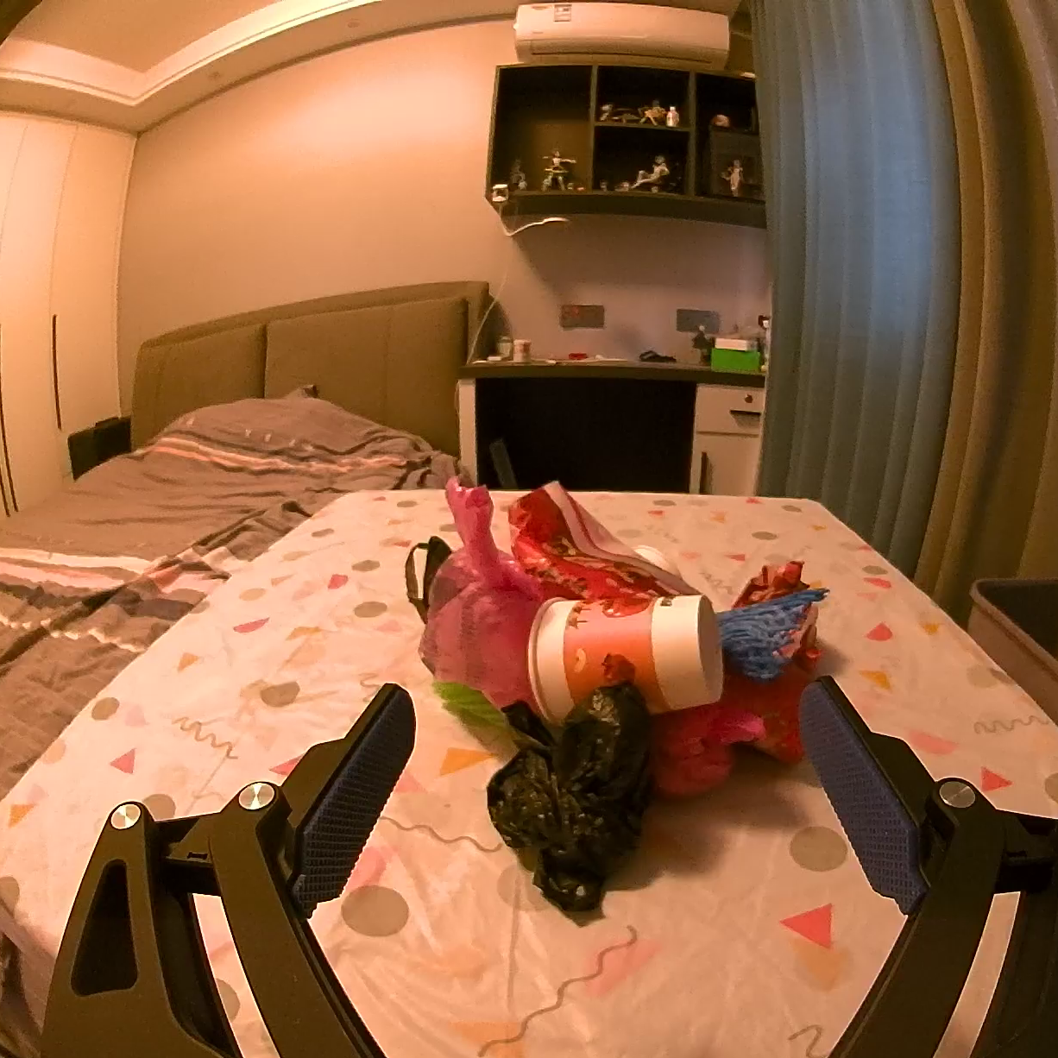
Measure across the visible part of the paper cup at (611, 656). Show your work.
Physical span ≈ 9.2 cm
Opposite edges: (526, 663), (721, 648)
Apparent span = √((721 − 526)² + (663 − 648)²) = 196 px
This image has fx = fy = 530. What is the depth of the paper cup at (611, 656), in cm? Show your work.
Distance from the camera = focal length × physical span / apparent span = 530 × 9.2 / 196 = 24.9 cm
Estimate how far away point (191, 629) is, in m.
0.375
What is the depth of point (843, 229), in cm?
88.0
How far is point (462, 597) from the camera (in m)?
0.267
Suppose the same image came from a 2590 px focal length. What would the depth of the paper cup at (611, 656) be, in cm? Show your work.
Distance from the camera = focal length × physical span / apparent span = 2590 × 9.2 / 196 = 121.6 cm
